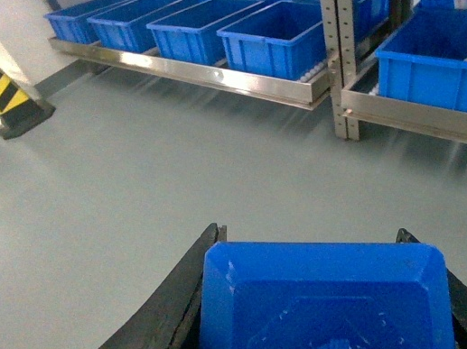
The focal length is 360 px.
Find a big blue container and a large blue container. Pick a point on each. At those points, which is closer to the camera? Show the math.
Big blue container: pixel (276, 42), depth ~ 129.8 cm
Large blue container: pixel (120, 27), depth ~ 180.7 cm
Depths: 129.8 < 180.7
Closer: big blue container
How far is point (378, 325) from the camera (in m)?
0.06
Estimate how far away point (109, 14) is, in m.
2.04
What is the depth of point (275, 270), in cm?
6.5
